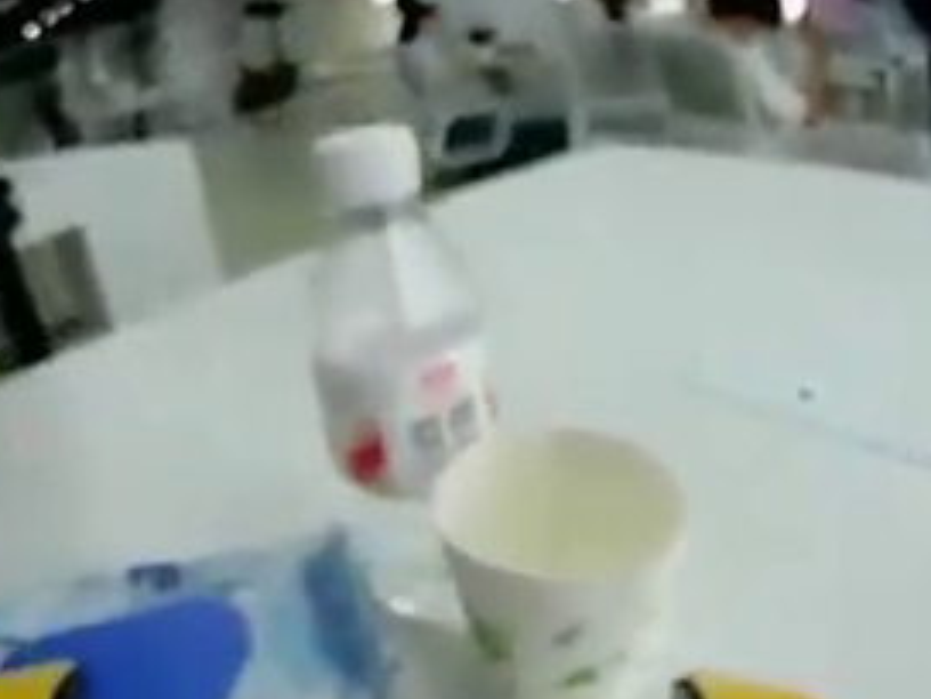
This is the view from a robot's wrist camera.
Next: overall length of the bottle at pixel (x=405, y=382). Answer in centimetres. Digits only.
11.4

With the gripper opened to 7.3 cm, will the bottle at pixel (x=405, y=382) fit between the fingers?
yes

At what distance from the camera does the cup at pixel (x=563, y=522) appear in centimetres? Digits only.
20.0

